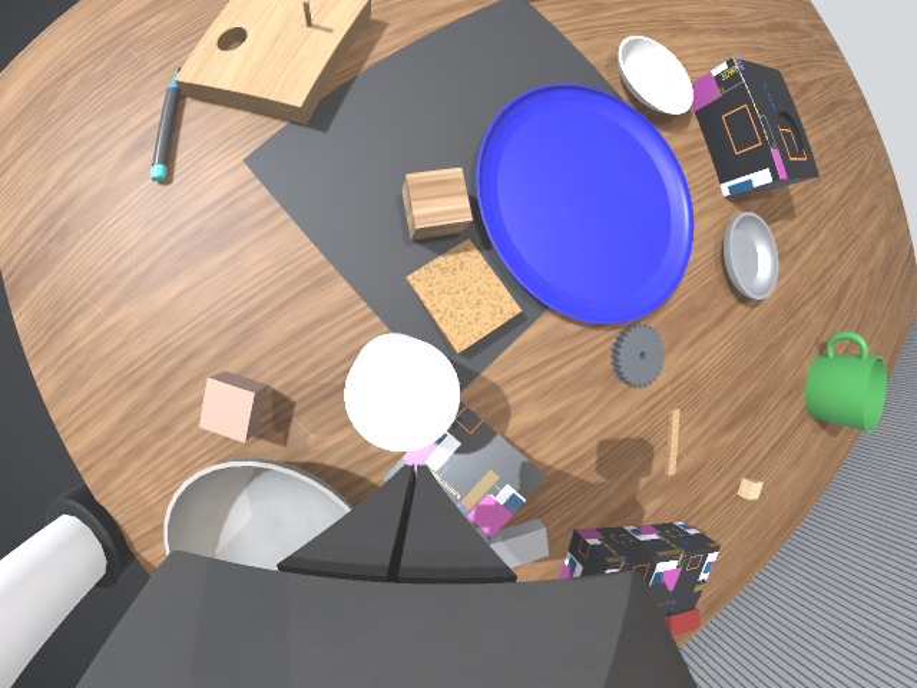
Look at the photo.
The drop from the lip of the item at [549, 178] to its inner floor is 0.4 in.
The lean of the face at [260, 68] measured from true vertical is 90°.
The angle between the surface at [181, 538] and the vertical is 20°.
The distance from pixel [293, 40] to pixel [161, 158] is 5.0 in.
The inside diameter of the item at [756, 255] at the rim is 3.1 in.
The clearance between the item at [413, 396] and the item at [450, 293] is 0.6 in.
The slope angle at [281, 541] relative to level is 0°.
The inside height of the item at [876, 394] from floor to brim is 3.3 in.
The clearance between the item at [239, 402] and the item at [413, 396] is 2.4 in.
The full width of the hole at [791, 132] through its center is 1.8 in.
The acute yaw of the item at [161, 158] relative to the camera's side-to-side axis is 88°.
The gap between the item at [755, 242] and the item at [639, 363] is 4.0 in.
